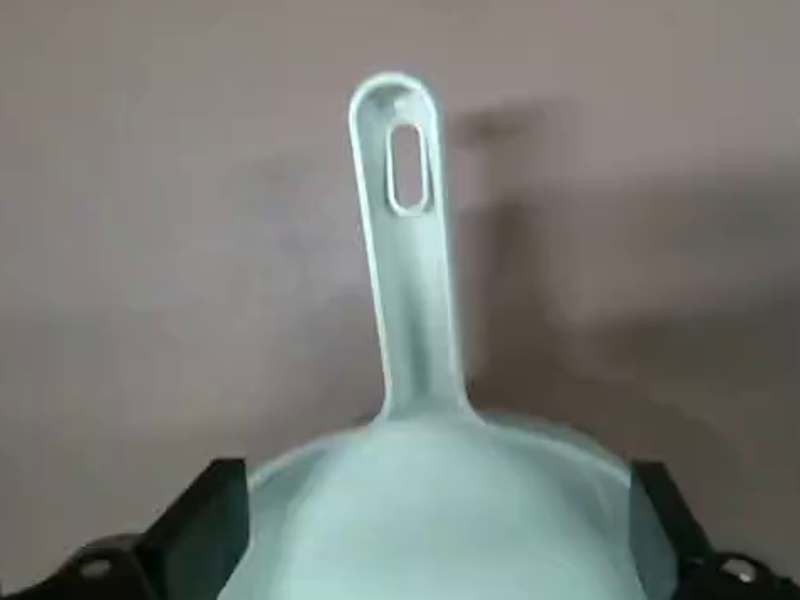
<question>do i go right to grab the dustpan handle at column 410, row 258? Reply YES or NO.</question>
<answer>NO</answer>
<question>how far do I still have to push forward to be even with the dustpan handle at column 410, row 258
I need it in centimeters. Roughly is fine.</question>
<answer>I'd say 9 centimeters.</answer>
